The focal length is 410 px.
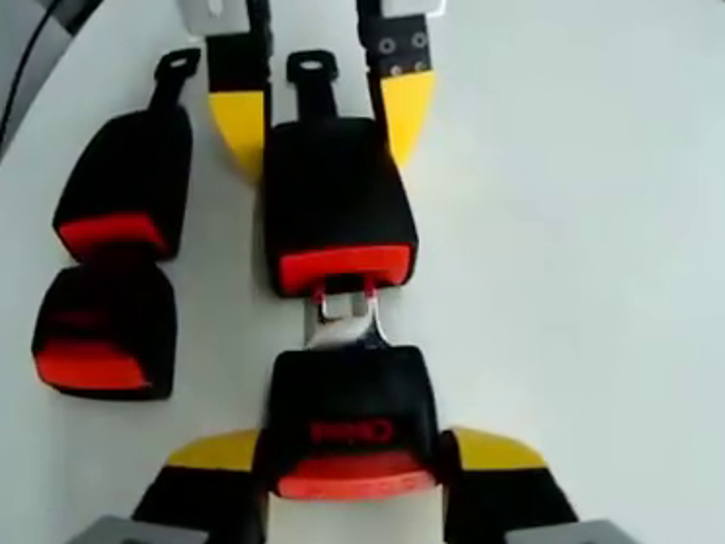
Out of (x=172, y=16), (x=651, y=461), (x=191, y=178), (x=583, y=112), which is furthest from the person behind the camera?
(x=172, y=16)

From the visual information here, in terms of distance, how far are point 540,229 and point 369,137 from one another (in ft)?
0.287

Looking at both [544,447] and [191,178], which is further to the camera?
[191,178]

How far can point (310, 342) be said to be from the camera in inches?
5.25

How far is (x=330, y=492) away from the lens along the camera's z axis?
0.102 metres

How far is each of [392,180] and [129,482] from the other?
5.73 inches

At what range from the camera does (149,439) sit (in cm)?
12.3

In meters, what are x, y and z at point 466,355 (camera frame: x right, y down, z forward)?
(0.038, 0.031, 0.146)

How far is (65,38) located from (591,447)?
43.9 centimetres

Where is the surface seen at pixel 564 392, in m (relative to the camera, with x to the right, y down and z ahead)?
(0.078, 0.047, 0.141)

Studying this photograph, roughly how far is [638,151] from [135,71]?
0.326m

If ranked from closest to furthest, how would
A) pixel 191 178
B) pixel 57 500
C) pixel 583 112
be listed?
pixel 57 500
pixel 191 178
pixel 583 112

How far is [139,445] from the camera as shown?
121mm

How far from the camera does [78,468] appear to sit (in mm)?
113

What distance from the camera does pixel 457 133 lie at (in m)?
0.198

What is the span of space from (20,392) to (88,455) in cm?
4.5

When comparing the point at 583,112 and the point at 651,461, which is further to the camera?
the point at 583,112

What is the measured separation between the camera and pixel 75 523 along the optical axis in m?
0.103

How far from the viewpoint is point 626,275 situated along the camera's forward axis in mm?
166

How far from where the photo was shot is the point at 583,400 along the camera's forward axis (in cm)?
13.9

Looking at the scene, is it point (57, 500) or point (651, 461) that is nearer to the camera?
point (57, 500)

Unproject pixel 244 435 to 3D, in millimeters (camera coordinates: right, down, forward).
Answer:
(-30, 43, 99)

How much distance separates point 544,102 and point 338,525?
243 mm
